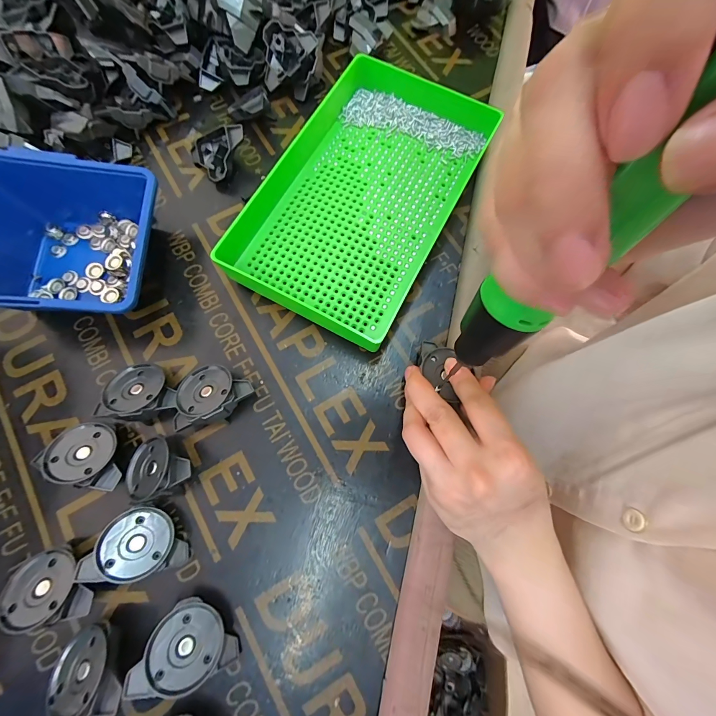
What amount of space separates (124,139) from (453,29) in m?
0.368

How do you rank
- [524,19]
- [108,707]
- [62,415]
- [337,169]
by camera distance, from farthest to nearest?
[524,19] > [337,169] > [62,415] > [108,707]

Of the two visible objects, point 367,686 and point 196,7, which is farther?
point 196,7

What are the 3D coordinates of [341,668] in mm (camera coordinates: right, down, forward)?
(-11, 208, 212)

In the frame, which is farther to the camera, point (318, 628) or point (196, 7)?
point (196, 7)

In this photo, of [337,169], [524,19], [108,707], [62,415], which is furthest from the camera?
[524,19]

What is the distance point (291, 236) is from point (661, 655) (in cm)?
36.1

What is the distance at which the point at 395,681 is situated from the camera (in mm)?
205

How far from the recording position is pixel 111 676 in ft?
0.622

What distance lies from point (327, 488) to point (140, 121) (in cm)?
37.5

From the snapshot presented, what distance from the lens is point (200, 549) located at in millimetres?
227

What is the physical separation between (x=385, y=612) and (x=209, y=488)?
6.04 inches

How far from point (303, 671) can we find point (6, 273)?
1.288 feet

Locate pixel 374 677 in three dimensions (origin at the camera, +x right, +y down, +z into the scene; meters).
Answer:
(0.011, 0.213, 0.211)

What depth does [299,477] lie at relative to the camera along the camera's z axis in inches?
9.46

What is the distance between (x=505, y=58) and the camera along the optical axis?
36.2 cm

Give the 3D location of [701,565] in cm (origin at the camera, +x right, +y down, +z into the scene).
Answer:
(17.7, 10.7, 16.3)

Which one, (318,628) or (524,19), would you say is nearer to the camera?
(318,628)

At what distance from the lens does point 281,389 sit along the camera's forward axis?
25.6cm

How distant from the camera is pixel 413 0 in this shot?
14.39 inches

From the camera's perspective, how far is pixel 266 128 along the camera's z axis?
1.049 ft

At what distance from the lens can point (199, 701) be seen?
20.2cm

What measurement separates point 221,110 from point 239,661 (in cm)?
47.6
